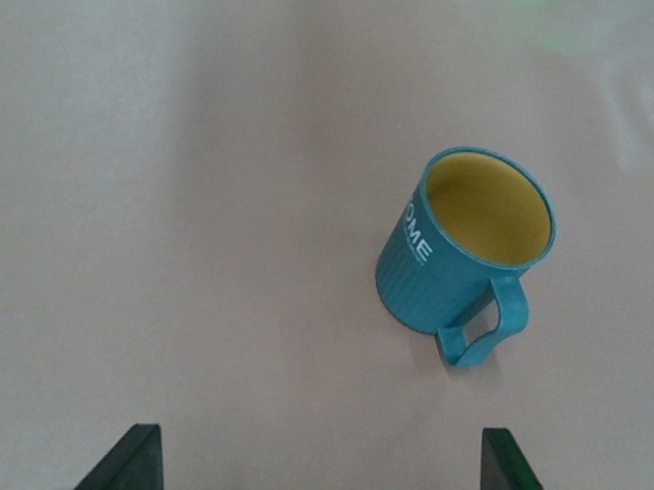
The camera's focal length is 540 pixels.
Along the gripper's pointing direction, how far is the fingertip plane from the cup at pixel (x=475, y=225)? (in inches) 7.4 in
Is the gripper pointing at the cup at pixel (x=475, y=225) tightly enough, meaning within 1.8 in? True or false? false
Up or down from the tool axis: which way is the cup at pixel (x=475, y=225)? up
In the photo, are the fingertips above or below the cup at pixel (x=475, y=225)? below
